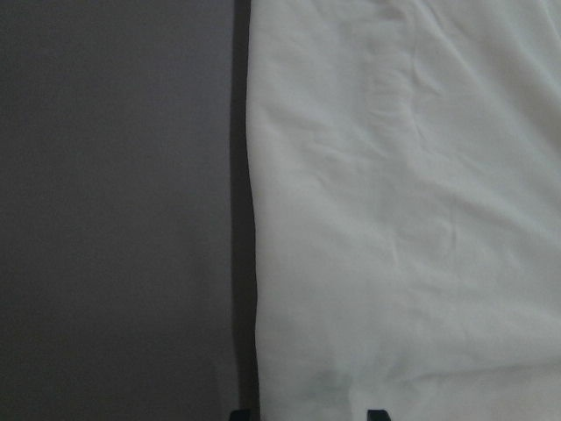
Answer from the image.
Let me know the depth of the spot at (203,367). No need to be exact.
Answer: 0.16 metres
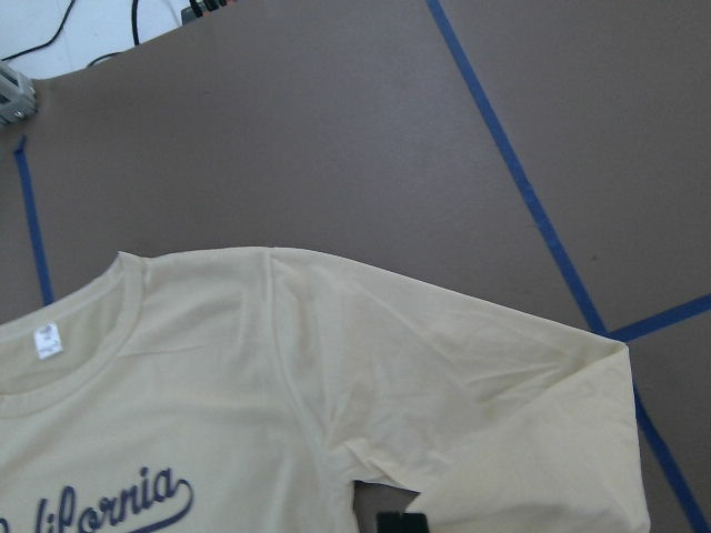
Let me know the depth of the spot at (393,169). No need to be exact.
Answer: 0.41 metres
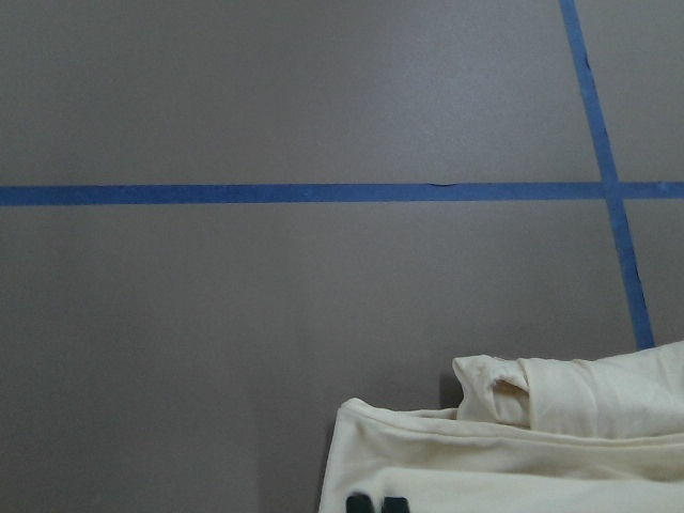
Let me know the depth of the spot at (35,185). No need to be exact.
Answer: 0.24 metres
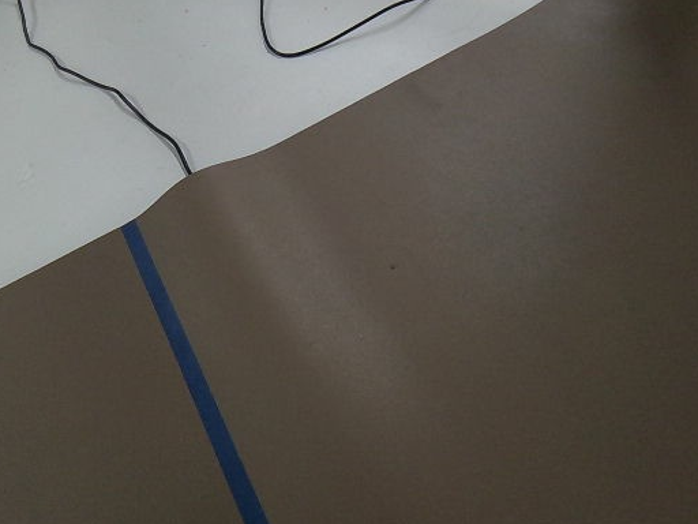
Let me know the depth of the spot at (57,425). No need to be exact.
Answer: 0.32 metres
